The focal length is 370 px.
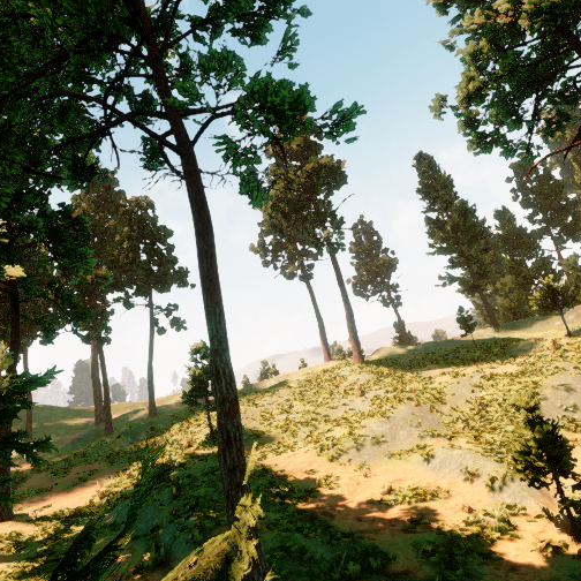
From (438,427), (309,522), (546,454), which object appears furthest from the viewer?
(438,427)

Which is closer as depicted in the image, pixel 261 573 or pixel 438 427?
pixel 261 573

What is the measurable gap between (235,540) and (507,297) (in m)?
65.1

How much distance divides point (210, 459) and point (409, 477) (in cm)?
898

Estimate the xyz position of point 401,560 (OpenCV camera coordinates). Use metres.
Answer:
(2.80, 6.89, 10.16)

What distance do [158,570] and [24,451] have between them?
9930 mm

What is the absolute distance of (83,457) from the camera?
28336 millimetres

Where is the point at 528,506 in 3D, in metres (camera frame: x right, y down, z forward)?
(7.05, 6.41, 11.95)

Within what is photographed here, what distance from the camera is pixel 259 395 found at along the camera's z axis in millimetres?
32044

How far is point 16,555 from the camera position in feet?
45.2

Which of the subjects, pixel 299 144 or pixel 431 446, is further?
pixel 299 144

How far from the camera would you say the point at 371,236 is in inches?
2324

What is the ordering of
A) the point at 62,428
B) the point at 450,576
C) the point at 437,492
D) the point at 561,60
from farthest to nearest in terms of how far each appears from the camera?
the point at 62,428, the point at 561,60, the point at 437,492, the point at 450,576

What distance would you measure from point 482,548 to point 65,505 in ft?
64.7

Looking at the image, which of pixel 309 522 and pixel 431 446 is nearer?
pixel 309 522

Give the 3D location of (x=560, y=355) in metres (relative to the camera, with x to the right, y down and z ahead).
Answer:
(16.68, 3.94, 24.31)

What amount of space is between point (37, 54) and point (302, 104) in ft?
23.3

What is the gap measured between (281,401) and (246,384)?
145 ft

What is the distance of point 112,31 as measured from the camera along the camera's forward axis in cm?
879

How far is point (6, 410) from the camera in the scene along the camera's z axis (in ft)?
12.7

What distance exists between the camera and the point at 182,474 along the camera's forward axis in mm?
16897

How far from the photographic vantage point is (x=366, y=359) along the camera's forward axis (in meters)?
39.1

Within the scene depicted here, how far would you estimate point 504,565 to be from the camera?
380 inches
